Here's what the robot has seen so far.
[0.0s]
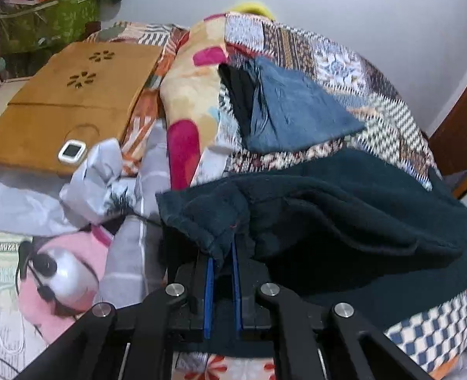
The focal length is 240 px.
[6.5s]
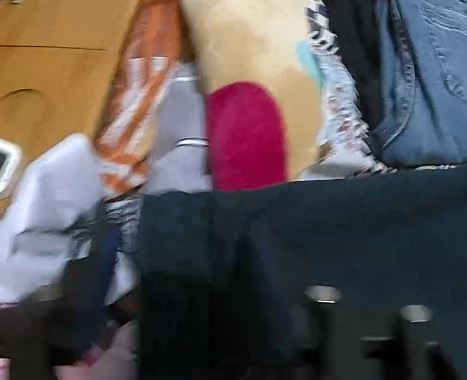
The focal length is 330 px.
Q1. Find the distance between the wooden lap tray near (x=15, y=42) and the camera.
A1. about 24.2cm

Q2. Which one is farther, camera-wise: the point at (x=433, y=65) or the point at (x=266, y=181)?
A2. the point at (x=433, y=65)

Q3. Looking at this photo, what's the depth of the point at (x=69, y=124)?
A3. about 22.4cm

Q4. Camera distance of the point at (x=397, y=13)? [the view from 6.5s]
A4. about 25.1cm

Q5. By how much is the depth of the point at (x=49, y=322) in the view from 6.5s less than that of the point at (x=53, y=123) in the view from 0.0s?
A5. 28.5cm

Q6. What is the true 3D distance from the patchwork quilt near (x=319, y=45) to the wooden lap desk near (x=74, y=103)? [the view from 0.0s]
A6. about 81.2cm

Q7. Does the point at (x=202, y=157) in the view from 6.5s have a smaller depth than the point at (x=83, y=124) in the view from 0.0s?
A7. yes

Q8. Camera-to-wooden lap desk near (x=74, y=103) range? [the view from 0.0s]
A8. about 38.8cm

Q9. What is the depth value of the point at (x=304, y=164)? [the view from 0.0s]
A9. about 31.6cm

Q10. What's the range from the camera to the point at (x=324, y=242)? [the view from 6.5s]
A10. about 15.0cm

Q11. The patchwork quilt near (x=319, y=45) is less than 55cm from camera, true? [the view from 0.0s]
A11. no

